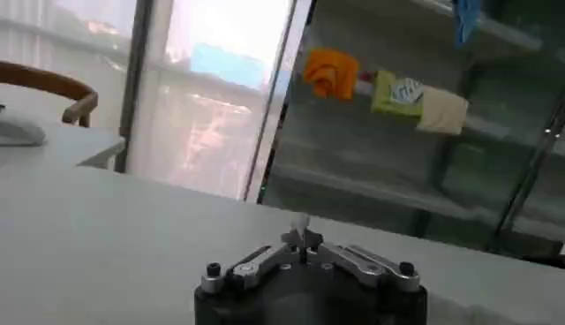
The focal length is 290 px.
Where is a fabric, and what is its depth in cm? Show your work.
Pixel: (330, 73)
Edges: (306, 68), (356, 80)
Size in the image = √((356 - 306)² + (80 - 68)²) = 51 px
Real size ≈ 17.9 cm
Depth = focal length × real size / size in the image = 290 × 17.9 / 51 = 101.8 cm
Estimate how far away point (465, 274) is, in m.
0.482
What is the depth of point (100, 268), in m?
0.269
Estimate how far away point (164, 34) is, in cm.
145.7
